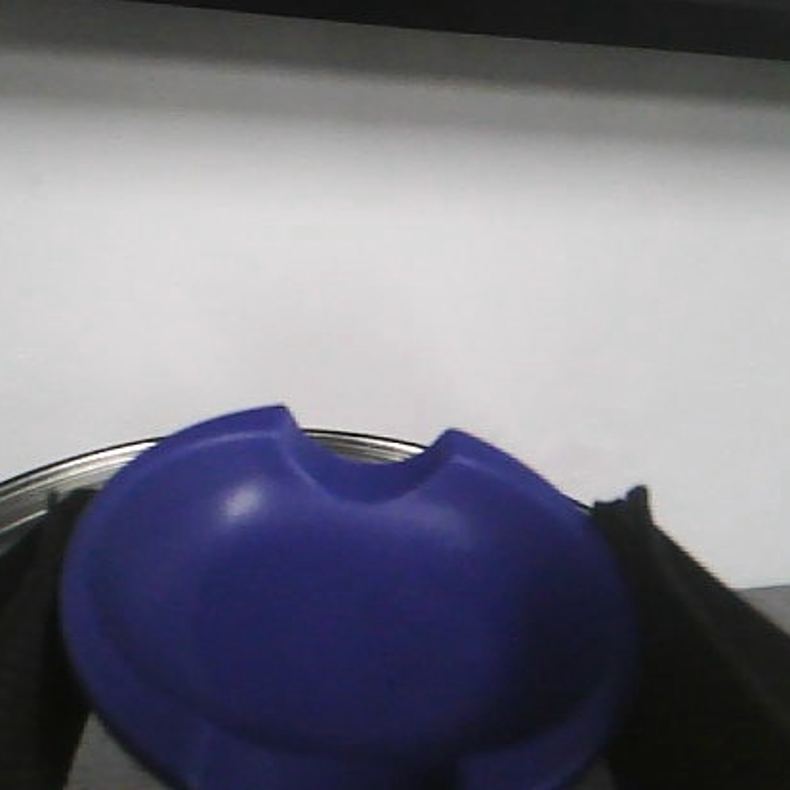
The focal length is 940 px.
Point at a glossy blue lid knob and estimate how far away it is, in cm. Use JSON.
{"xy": [334, 600], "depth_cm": 10.8}
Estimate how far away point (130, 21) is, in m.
0.337
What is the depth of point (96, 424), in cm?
39.8
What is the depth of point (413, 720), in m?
0.096
